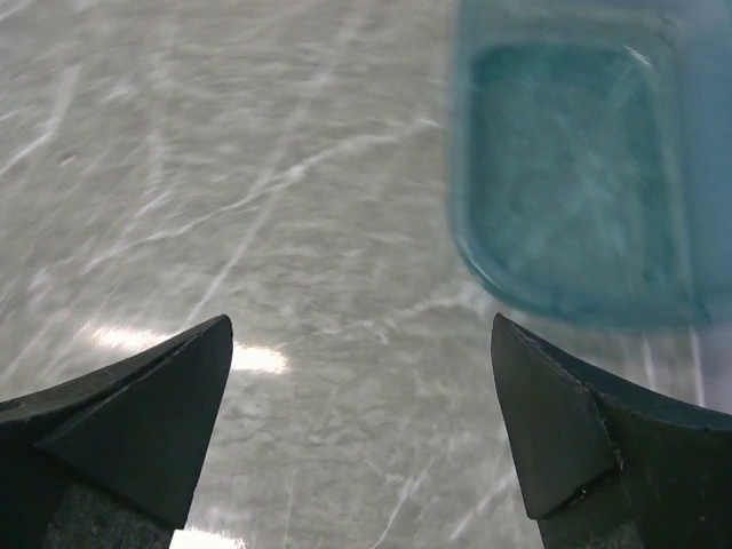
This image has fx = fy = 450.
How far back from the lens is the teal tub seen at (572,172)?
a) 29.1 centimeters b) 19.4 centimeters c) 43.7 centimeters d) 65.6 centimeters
c
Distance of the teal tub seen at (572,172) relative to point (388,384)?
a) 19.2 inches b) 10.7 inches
b
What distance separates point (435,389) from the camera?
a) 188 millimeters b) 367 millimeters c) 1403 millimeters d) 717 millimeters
b
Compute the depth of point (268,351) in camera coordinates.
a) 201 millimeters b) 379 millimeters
b
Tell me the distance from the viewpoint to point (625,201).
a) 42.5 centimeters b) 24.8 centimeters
a
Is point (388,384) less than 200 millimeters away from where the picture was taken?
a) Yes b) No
b
